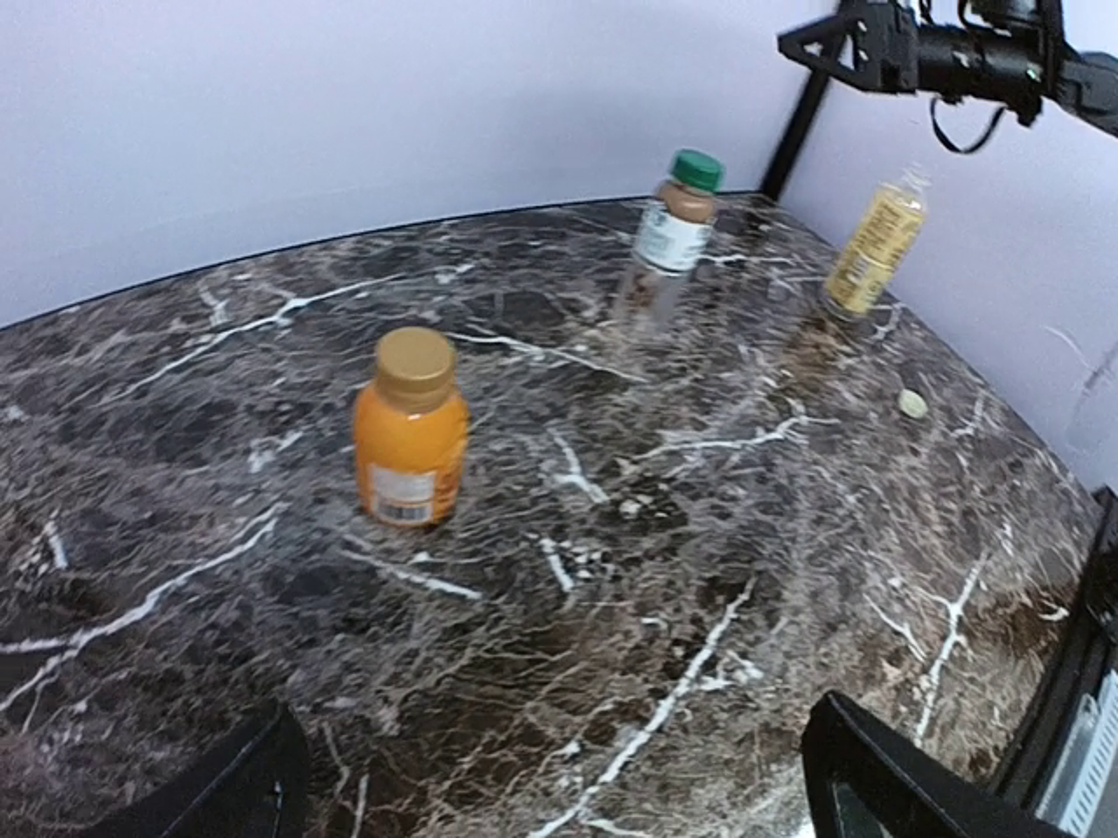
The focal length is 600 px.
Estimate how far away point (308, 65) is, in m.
0.43
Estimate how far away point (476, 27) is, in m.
0.48
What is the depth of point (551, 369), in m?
0.48
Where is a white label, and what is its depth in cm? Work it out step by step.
Pixel: (669, 243)
Opposite edges: (641, 225), (701, 254)
Size in the image = √((701 - 641)² + (254 - 225)²) = 67 px
True size ≈ 5.4 cm
Depth = focal length · true size / size in the image = 600 · 5.4 / 67 = 48.4 cm
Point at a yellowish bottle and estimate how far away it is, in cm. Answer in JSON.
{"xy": [891, 226], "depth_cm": 55.7}
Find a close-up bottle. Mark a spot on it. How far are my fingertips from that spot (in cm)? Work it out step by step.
Where the fingertips would meet: at (559, 738), depth ≈ 9.2 cm
Close-up bottle: at (409, 418), depth ≈ 29.1 cm
Forward = object depth - fingertip depth = 29.1 - 9.2 = 19.9 cm
Right of the fingertips ≈ -6.9 cm
Down from the fingertips ≈ -5.5 cm
Straight-line distance = √(forward² + right² + down²) = √(19.9² + (-6.9)² + (-5.5)²) = 21.8 cm
